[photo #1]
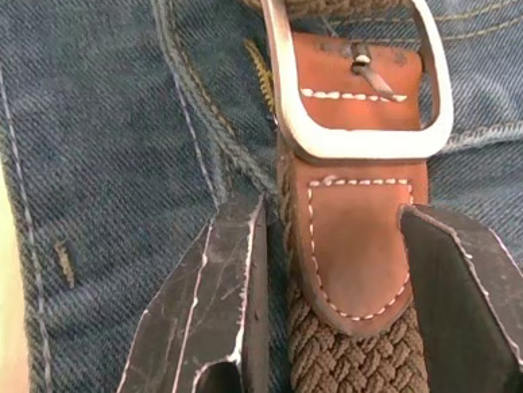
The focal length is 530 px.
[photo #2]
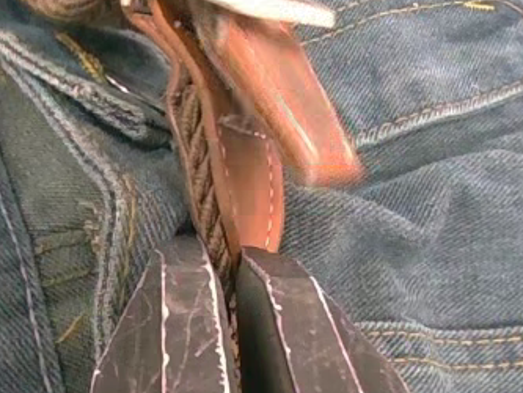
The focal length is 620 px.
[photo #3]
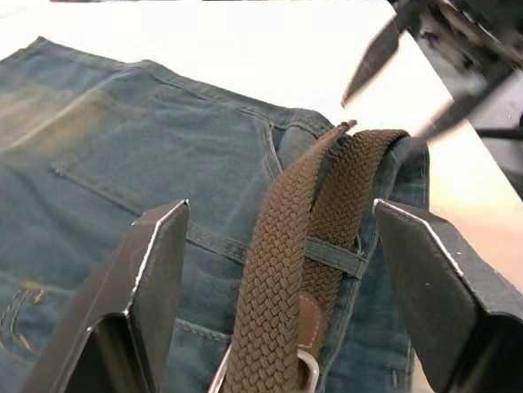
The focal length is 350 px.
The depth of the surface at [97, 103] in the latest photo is 33.5 cm.
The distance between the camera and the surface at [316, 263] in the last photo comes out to 19.2 cm.
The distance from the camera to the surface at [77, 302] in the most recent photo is 6.0 cm.
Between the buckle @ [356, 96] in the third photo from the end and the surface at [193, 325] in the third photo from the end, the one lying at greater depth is the buckle @ [356, 96] in the third photo from the end.
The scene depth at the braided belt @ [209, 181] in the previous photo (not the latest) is 9.9 cm.
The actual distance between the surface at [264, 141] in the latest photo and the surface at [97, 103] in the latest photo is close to 17.1 cm.
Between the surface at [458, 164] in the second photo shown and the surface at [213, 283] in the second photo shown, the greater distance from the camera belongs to the surface at [458, 164] in the second photo shown.
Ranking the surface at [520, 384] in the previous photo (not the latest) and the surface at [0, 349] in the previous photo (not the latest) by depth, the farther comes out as the surface at [520, 384] in the previous photo (not the latest).
